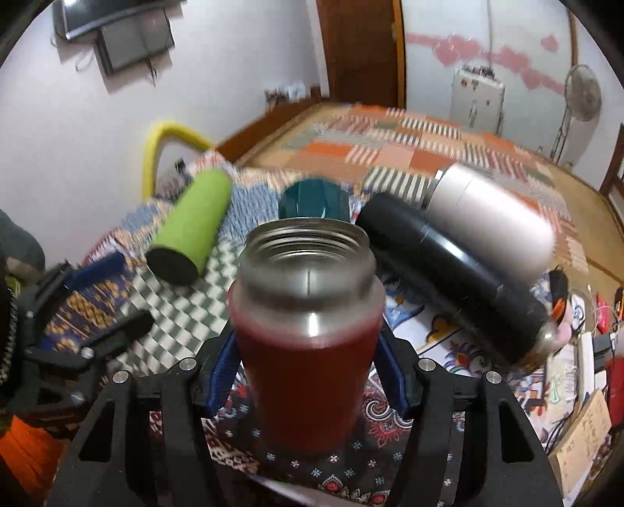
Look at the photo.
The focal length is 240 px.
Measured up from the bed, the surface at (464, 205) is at 7.0 cm.
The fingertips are 6.9 cm off the bed.
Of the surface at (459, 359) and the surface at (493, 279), the surface at (493, 279) is higher.
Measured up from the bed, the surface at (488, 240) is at 5.9 cm.
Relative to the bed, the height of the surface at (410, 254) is 4.8 cm.
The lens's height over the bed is 18.8 cm.
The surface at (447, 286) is 4.4 cm above the bed.
